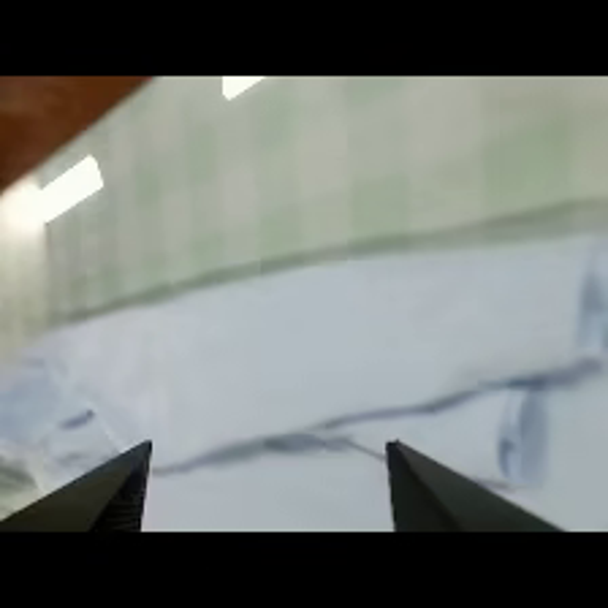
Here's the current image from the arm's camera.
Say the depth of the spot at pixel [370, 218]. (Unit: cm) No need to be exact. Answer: 33 cm.
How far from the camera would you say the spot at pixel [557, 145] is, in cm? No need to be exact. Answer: 25 cm.
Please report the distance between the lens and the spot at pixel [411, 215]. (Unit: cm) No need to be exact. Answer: 31 cm.
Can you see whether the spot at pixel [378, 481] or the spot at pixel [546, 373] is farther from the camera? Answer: The spot at pixel [378, 481].
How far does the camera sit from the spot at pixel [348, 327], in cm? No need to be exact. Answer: 35 cm.
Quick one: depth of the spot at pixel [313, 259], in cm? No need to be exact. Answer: 36 cm.
